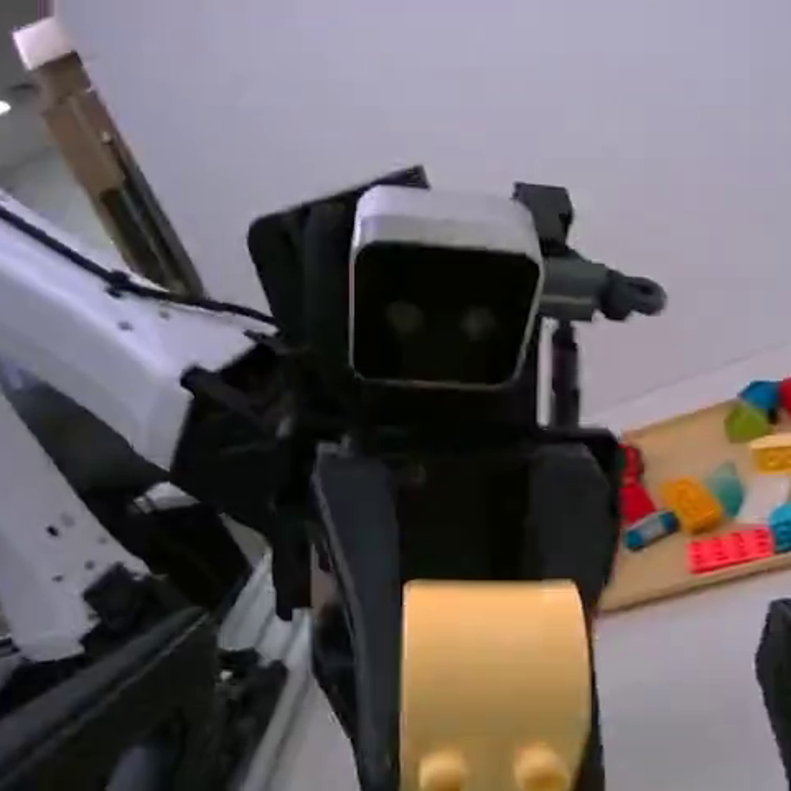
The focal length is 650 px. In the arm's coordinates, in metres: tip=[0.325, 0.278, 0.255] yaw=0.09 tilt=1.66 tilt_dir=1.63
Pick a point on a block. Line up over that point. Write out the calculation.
Block: at (498, 668)
Where the gripper would land: (525, 707)
Error right in the image ~ -0.003 m
Error up in the image ~ 0.006 m
Image right, in the arm's axes = (cos(yaw), sin(yaw)) = (cos(0.09), sin(0.09)) = (0.996, 0.090)
Image up, in the arm's axes = (-sin(yaw), cos(yaw)) = (-0.090, 0.996)
Move = error right * image right + error up * image up = -0.003 * (0.996, 0.090) + 0.006 * (-0.090, 0.996) = (-0.004, 0.006) m
Target = tip + move = (0.325, 0.278) + (-0.004, 0.006) = (0.321, 0.284) m
Distance to move = sqrt((-0.004)**2 + 0.006**2) = 0.007 m
Lined up already (within 0.02 m)? 0.007 < 0.02, so yes
